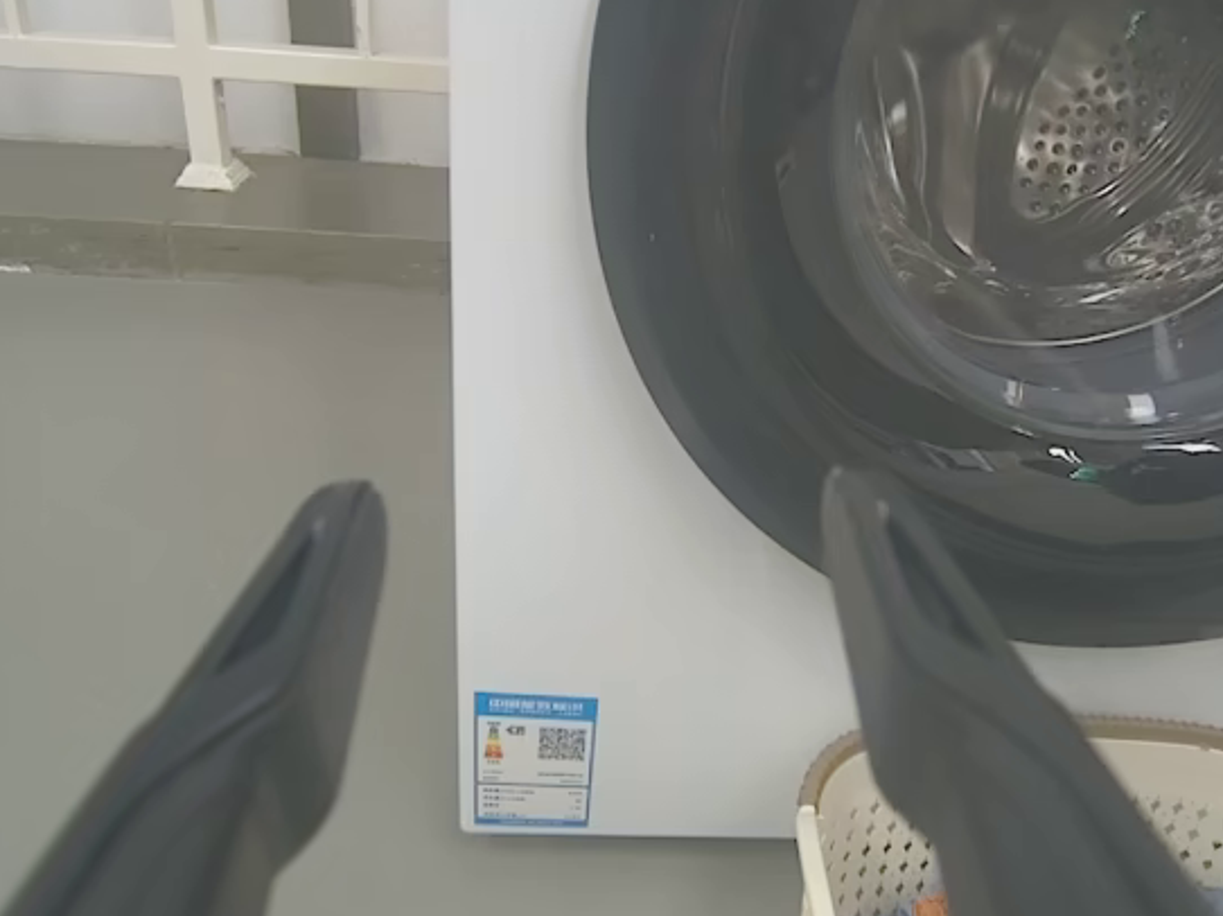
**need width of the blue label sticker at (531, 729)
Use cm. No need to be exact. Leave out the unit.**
6

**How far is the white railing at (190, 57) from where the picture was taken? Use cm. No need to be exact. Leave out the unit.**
115

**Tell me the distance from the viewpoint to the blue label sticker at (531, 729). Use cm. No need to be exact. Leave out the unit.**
58

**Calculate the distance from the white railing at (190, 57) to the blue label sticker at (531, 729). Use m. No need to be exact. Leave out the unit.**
0.84

